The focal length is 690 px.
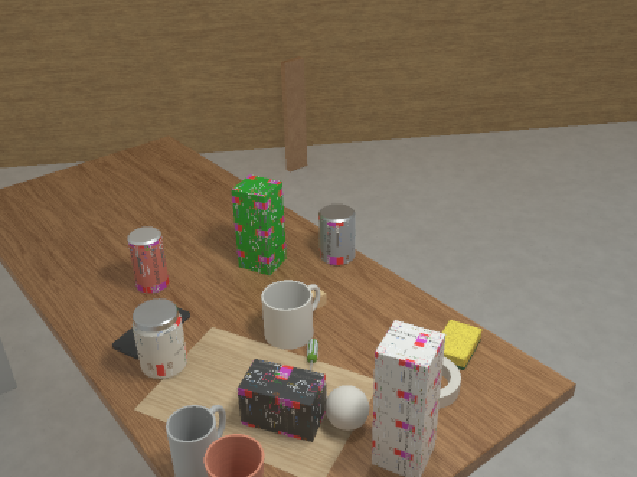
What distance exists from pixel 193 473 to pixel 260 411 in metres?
0.140

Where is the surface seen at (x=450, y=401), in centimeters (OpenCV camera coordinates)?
(20.5, 25.5, 109.2)

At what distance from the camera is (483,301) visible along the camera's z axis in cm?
258.5

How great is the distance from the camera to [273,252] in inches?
54.79

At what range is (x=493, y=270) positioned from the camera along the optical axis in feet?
9.046

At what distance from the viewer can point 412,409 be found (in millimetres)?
907

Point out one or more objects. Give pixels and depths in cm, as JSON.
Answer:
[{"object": "jar", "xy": [159, 339], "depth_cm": 110.0}, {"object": "box", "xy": [260, 224], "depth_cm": 134.4}, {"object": "ball", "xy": [346, 408], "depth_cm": 101.4}, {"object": "sponge", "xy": [460, 343], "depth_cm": 117.8}]

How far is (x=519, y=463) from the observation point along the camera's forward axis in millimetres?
1958

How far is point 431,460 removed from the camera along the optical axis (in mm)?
1004

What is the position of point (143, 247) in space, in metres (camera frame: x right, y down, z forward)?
(-0.334, 0.017, 1.295)

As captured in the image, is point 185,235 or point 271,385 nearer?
point 271,385

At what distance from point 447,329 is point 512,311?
4.617ft

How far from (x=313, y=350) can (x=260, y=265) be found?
281 millimetres

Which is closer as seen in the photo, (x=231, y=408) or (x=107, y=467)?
(x=231, y=408)

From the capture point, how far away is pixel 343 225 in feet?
4.517

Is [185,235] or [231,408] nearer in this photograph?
[231,408]

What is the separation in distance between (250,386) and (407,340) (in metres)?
0.264

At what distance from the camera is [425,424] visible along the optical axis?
925 mm
